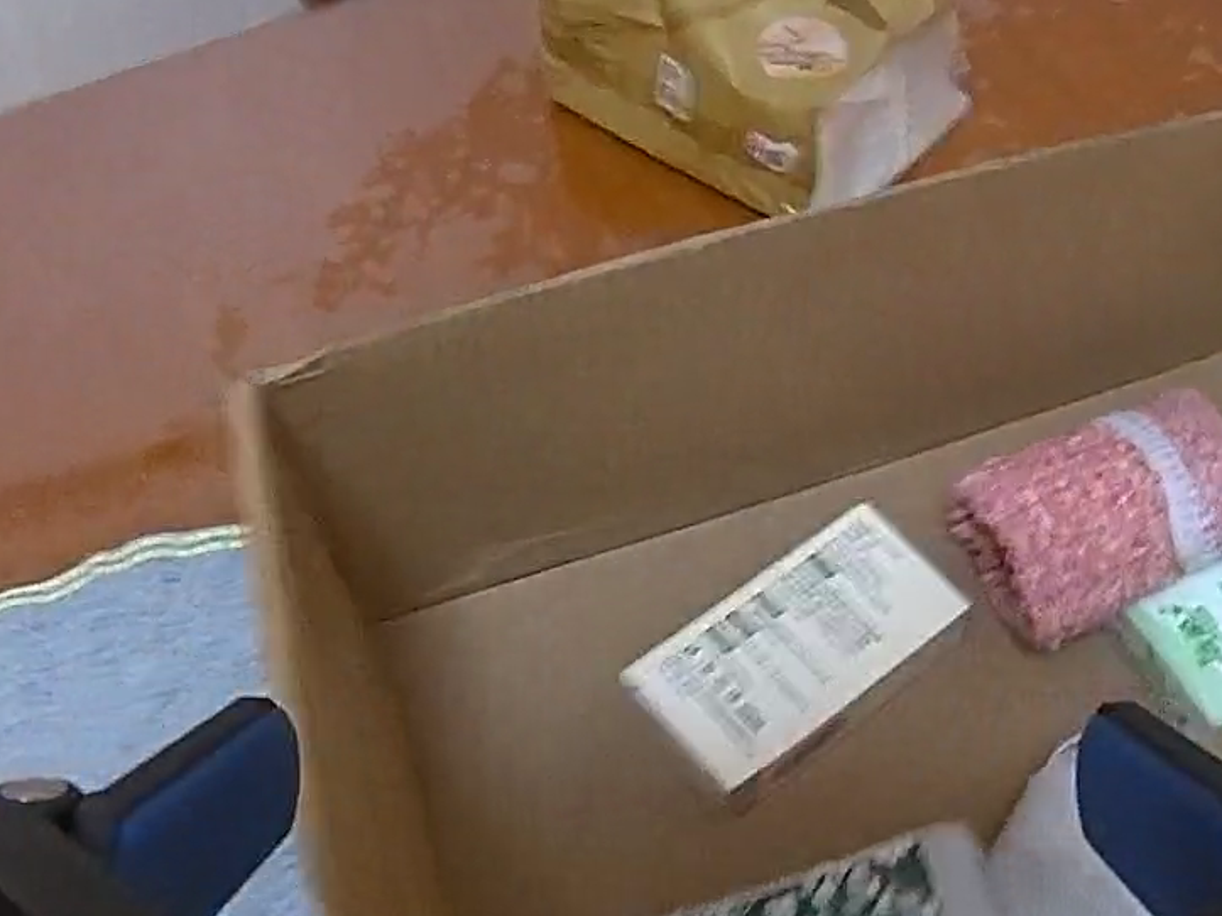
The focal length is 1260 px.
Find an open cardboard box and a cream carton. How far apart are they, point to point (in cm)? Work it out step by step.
Open cardboard box: at (807, 296), depth ~ 27.4 cm
Cream carton: at (798, 643), depth ~ 28.1 cm
Difference in the image plane ~ 7.8 cm
Depth difference = 28.1 - 27.4 = 0.7 cm
Distance = sqrt(difference in the image plane**2 + depth difference**2) = sqrt(7.8**2 + 0.7**2) = 7.8 cm
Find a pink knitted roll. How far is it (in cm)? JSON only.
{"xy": [1119, 512], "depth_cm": 27.9}
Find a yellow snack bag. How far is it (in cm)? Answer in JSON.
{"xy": [747, 59], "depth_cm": 37.3}
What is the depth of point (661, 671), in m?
0.28
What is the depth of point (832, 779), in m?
0.28
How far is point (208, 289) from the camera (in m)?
0.39
